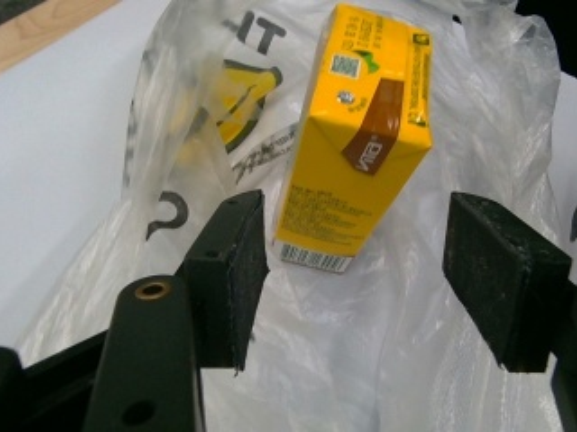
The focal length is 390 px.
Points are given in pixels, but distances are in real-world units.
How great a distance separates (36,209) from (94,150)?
0.044 m

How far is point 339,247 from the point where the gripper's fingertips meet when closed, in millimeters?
72

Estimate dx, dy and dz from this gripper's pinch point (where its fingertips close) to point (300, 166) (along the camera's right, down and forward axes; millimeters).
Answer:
(-14, -19, 28)

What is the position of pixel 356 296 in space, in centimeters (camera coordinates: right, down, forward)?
(3.6, 4.2, 20.2)

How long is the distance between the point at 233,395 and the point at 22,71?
23.3 cm

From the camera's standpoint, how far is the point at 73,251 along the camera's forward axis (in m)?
0.199

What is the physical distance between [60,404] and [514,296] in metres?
0.079

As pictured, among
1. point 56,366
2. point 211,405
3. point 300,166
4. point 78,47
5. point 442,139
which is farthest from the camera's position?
point 78,47

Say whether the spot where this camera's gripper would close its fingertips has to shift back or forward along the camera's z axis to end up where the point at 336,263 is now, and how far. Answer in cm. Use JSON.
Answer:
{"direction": "forward", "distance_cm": 8.7}

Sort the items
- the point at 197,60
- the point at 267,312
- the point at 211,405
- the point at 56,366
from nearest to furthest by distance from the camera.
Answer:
the point at 56,366 < the point at 211,405 < the point at 267,312 < the point at 197,60

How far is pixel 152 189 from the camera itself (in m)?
0.171

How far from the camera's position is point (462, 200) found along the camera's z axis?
0.091 meters

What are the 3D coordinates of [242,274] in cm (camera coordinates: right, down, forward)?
(-0.9, 1.2, 8.3)

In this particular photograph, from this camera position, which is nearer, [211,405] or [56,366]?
[56,366]

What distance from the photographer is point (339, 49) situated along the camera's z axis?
0.134 m

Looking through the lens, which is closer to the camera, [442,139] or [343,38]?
[343,38]

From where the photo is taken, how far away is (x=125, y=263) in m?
0.158

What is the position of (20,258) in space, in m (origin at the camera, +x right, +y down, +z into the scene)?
(-0.127, 0.020, 0.195)

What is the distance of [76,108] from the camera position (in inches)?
9.55

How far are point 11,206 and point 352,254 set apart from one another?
173 mm

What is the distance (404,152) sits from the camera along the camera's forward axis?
0.399ft

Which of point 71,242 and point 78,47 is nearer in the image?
point 71,242

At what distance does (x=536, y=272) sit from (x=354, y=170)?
7.6 centimetres

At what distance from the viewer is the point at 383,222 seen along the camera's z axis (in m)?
0.221

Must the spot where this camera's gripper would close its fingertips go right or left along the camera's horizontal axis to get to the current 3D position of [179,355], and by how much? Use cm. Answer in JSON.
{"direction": "left", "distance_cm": 3.4}

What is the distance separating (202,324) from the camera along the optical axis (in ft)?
0.250

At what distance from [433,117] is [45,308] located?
22.3cm
